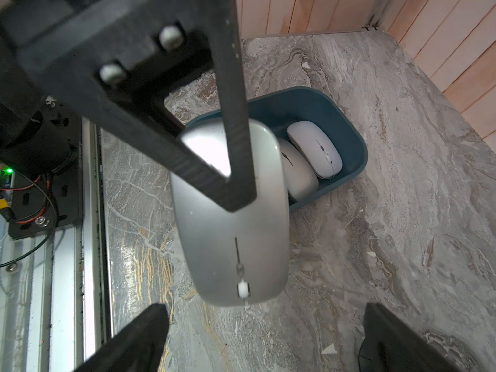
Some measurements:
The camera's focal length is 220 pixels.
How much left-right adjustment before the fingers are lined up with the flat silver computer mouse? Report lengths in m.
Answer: left by 0.019 metres
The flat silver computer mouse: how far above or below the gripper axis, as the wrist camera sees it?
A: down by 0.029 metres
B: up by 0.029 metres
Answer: B
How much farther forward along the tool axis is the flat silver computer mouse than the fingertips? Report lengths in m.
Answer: 0.026 metres
